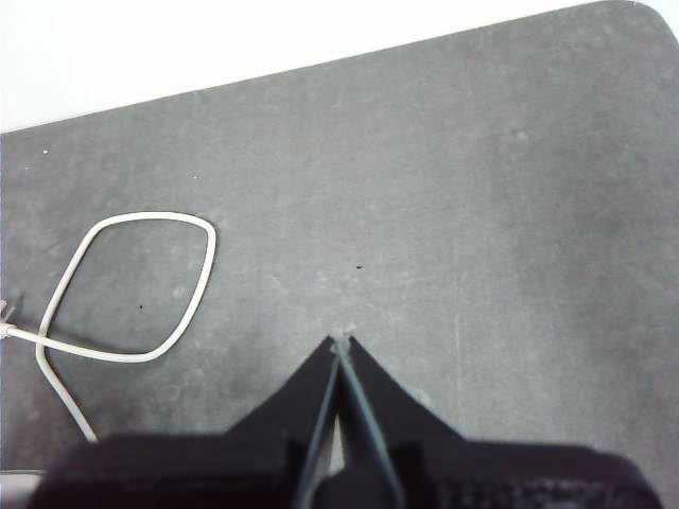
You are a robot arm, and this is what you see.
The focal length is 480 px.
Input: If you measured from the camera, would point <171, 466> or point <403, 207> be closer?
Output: point <171, 466>
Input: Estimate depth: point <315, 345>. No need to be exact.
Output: 44 cm
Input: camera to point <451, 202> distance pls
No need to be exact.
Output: 48 cm
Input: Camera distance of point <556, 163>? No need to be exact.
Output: 47 cm
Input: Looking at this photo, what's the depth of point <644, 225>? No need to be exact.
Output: 43 cm
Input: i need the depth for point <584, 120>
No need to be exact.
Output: 49 cm
